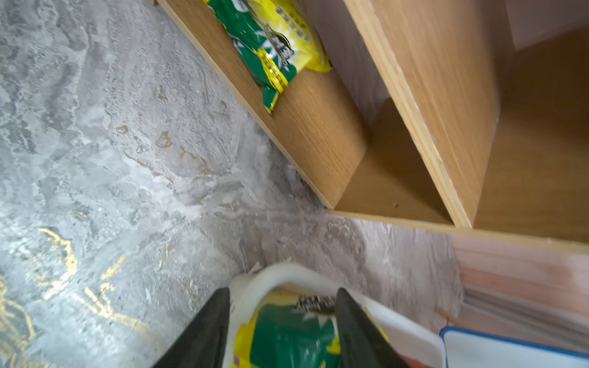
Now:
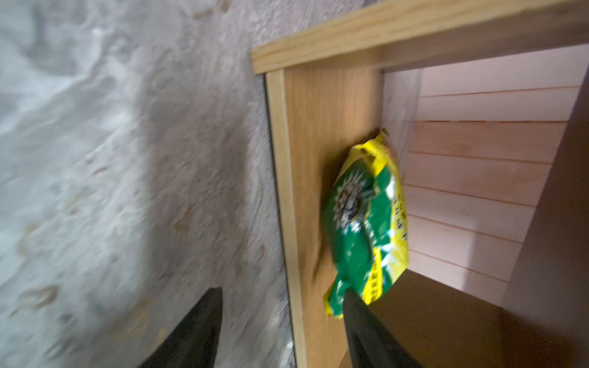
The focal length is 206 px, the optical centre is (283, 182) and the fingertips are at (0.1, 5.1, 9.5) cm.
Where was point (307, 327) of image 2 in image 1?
[285, 143]
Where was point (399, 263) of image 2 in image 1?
[301, 56]
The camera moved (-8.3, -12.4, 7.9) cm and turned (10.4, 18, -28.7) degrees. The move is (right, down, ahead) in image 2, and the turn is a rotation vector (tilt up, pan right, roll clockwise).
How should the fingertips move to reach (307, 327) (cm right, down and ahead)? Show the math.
In image 1: (285, 143)
Lens distortion: small, but non-square pixels can throw off triangulation
Depth by eye ~ 16.7 cm
Right of the camera ~ 2.0 cm
Down from the camera ~ 11.0 cm
From the fingertips = (right, down, depth) - fingertips = (2.0, 11.0, 16.7) - (0.1, 5.1, 9.5) = (1.9, 5.9, 7.2) cm
Between the fingers? no
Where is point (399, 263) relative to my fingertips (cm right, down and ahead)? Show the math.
In image 1: (301, 56)
Lens distortion: small, but non-square pixels can throw off triangulation
Depth by eye ~ 13.4 cm
Right of the camera ~ 7.6 cm
Down from the camera ~ 5.0 cm
From the fingertips = (right, down, depth) - fingertips = (7.6, 5.0, 13.4) - (0.1, 5.1, 9.5) = (7.5, -0.1, 3.9) cm
Between the fingers? no
